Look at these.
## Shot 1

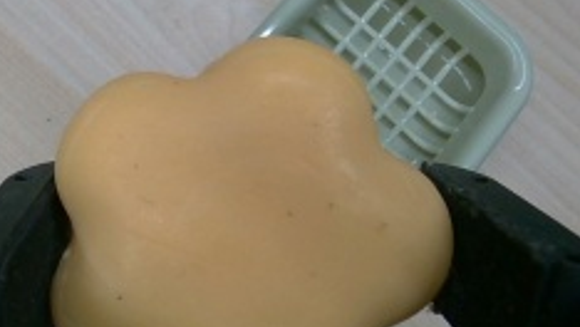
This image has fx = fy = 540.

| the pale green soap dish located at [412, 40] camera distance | 21.0cm. |
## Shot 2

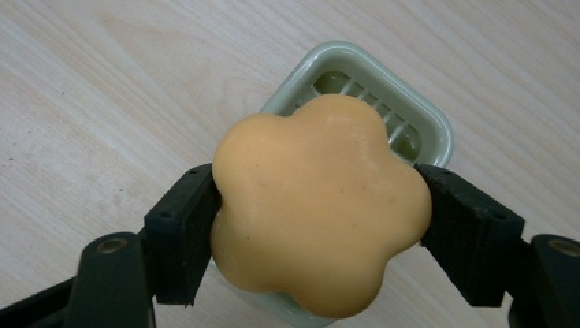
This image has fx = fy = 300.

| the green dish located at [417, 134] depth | 15.1cm. |
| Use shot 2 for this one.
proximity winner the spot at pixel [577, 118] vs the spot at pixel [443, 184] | The spot at pixel [443, 184]. |
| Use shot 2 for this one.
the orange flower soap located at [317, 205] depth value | 7.4cm. |
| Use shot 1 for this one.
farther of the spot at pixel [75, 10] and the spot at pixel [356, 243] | The spot at pixel [75, 10]. |
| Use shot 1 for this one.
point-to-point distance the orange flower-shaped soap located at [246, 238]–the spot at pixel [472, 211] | 3.5cm. |
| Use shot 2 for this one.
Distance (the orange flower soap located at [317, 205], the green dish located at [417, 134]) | 9.9cm. |
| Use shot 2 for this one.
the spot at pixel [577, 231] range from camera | 17.9cm. |
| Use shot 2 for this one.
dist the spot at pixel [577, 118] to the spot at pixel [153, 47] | 25.7cm. |
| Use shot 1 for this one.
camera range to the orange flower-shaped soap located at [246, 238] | 7.5cm. |
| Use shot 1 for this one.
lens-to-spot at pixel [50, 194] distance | 7.9cm. |
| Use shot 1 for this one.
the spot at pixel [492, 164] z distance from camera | 23.0cm. |
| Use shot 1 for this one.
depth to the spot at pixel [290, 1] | 18.4cm. |
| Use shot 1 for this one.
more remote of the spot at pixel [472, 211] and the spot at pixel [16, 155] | The spot at pixel [16, 155]. |
